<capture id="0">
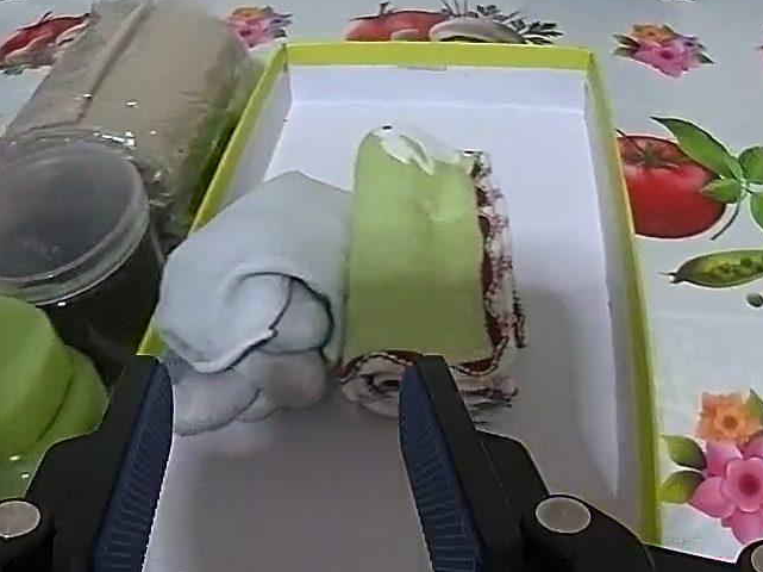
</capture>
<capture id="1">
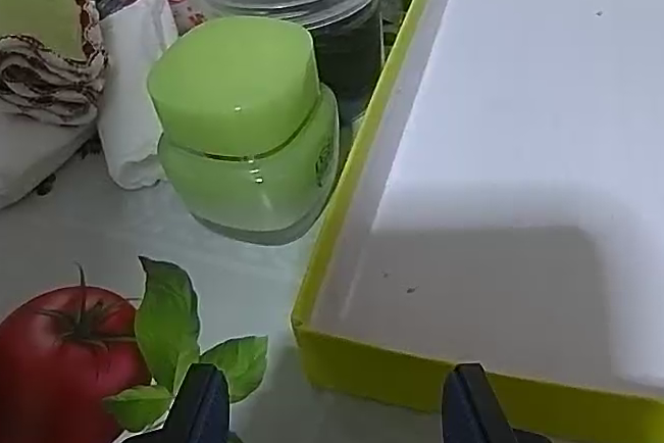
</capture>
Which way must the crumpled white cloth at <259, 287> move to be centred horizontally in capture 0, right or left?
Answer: right
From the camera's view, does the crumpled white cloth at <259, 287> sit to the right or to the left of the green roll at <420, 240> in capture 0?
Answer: left
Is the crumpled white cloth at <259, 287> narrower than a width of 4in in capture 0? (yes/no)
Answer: yes
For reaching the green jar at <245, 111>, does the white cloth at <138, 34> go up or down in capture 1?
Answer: down
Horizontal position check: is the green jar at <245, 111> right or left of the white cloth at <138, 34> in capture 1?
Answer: right
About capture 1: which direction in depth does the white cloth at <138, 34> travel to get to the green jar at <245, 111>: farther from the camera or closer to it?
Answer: closer
